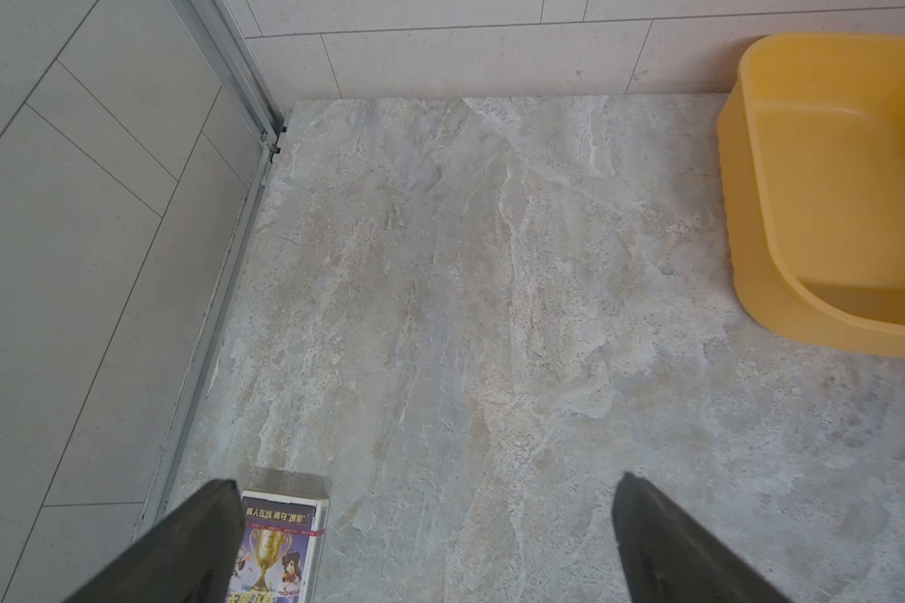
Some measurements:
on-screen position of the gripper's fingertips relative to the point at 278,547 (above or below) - above
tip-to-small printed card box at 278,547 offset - left: 9.7 centimeters, down: 17.9 centimeters and forward: 9.0 centimeters
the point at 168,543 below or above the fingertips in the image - below
